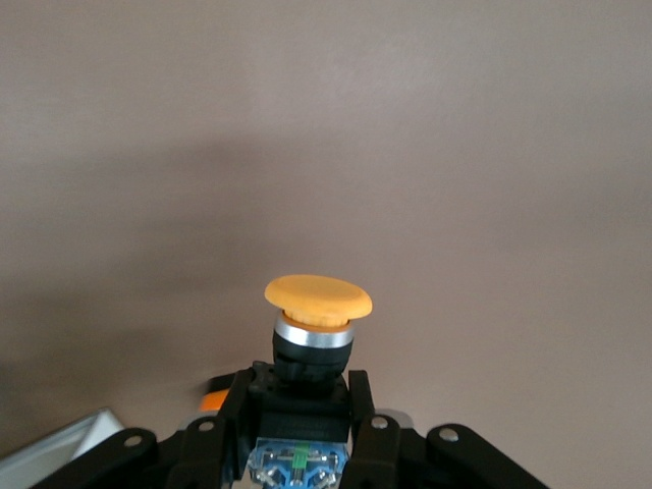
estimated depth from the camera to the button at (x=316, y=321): 14 centimetres.
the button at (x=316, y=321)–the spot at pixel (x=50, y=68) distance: 40 centimetres.
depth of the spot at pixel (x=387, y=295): 48 centimetres.
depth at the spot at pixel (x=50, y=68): 37 centimetres.
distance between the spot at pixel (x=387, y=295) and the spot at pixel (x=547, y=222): 20 centimetres.
